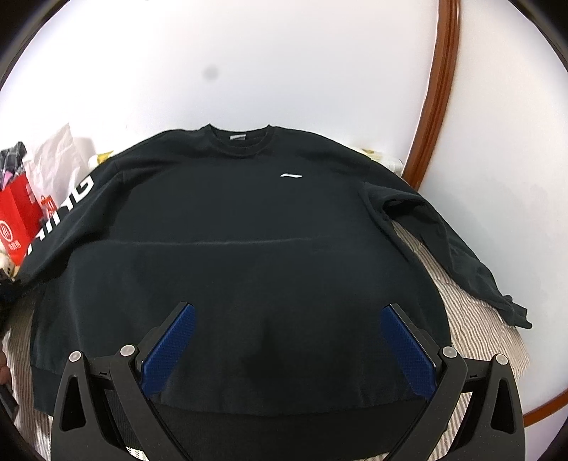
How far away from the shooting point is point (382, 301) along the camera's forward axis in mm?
208

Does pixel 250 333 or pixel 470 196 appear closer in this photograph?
pixel 250 333

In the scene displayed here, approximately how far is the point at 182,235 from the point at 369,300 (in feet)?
0.750

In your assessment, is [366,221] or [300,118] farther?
[300,118]

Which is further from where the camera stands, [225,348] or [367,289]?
[367,289]

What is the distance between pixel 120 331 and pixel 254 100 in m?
0.528

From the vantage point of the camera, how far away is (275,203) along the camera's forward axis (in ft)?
1.088

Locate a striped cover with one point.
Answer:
(472, 319)

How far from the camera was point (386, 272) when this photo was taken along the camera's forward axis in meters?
0.238

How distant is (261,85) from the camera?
16.93 inches

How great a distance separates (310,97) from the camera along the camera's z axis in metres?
0.465

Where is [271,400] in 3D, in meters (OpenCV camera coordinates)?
(-0.013, 0.118, 0.132)

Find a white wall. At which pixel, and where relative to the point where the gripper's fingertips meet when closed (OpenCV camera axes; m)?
[284,64], offset (-0.010, -0.454, 0.270)

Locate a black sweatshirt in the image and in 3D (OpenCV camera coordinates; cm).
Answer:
(247, 249), at (-4.5, 0.9, 24.3)

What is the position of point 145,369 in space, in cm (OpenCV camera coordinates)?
(-5.1, 4.6, 5.7)

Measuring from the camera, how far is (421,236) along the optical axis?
1.025 ft

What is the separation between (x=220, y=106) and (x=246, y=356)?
0.528 m

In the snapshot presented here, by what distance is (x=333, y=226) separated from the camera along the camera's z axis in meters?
0.293

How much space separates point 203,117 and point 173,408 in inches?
22.28

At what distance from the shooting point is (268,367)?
0.495ft
